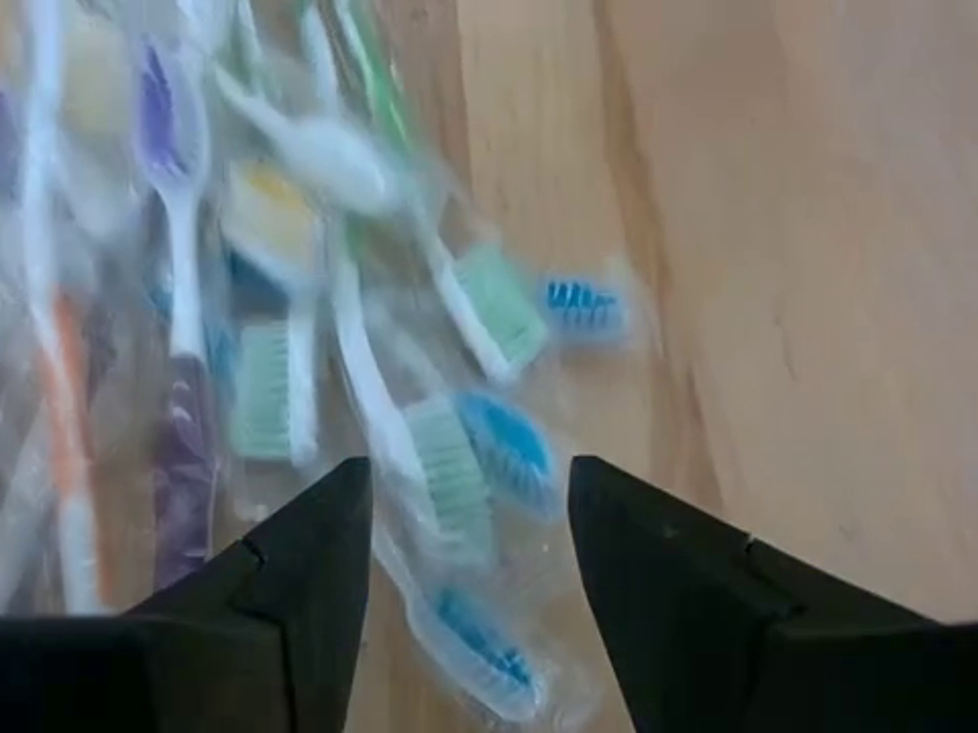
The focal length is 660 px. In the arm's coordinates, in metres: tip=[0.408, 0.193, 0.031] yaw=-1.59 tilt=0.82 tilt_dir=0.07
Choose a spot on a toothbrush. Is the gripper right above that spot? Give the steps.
Toothbrush: pixel (172, 129)
Where the gripper would land: (468, 480)
Offset right in the picture ≈ -0.058 m
Offset up in the picture ≈ 0.074 m
Picture right, in the arm's axes = (cos(yaw), sin(yaw)) = (cos(-1.59), sin(-1.59)) = (-0.019, -1.000)
Picture up, in the arm's axes = (-sin(yaw), cos(yaw)) = (1.000, -0.019)
Move = offset right * picture right + offset up * picture up = -0.058 * (-0.019, -1.000) + 0.074 * (1.000, -0.019) = (0.075, 0.057) m
Goal = tip + move = (0.408, 0.193) + (0.075, 0.057) = (0.483, 0.250) m
Length of the move = sqrt(0.075^2 + 0.057^2) = 0.094 m
Lined up (within 0.02 m)? 0.094 >= 0.02, so no
